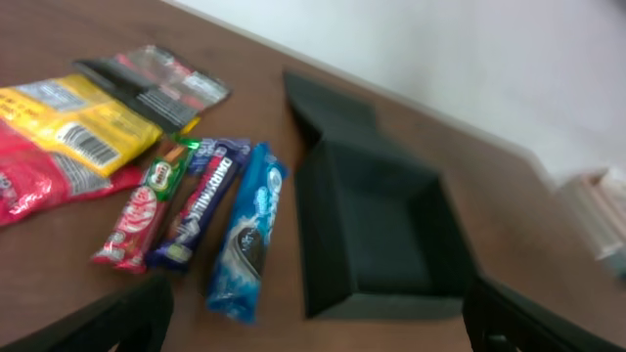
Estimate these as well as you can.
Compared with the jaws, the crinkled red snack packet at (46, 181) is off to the left.
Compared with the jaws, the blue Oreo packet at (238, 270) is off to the left.
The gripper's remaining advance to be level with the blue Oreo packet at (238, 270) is 129 mm.
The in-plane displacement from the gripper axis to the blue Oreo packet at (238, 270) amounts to 63 mm to the left and 112 mm down.
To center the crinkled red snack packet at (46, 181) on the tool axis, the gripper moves 197 mm to the left and 33 mm down.
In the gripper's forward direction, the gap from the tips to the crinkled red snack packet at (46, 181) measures 135 mm.
